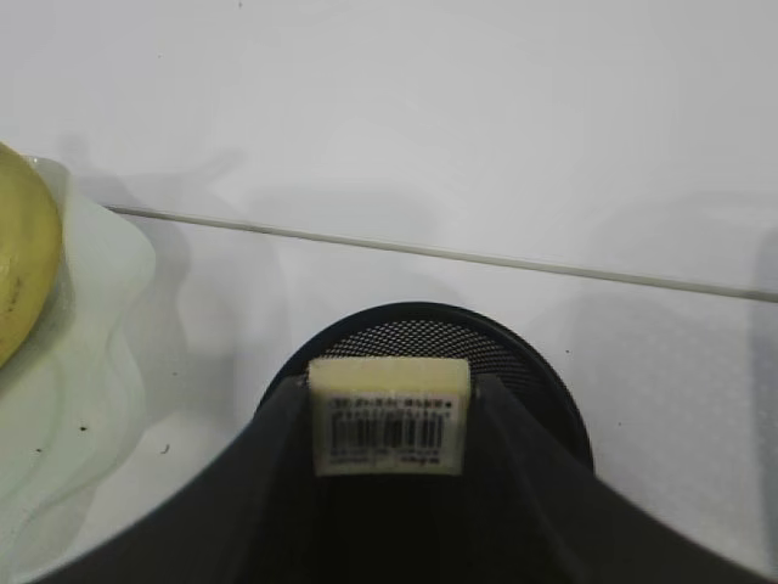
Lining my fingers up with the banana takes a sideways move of 14.8 cm left.
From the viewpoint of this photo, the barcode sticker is 11.4 cm away.
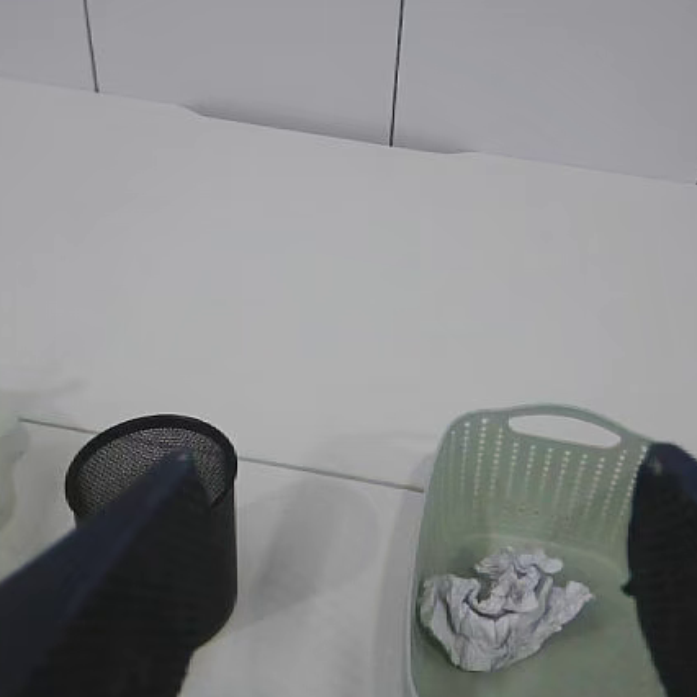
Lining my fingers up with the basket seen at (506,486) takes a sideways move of 6.4 cm right.
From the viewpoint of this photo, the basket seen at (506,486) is 51.7 cm away.
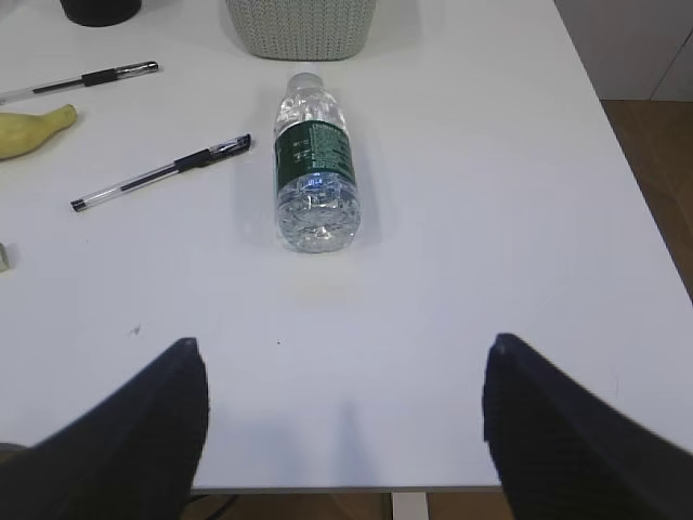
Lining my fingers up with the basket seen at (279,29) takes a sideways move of 5.0 cm left.
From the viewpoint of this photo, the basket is 49.6 cm away.
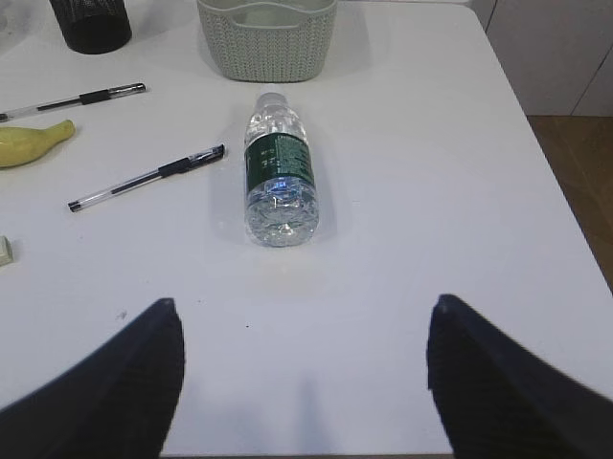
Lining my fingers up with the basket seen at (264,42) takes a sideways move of 3.2 cm left.
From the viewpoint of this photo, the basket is 49.6 cm away.
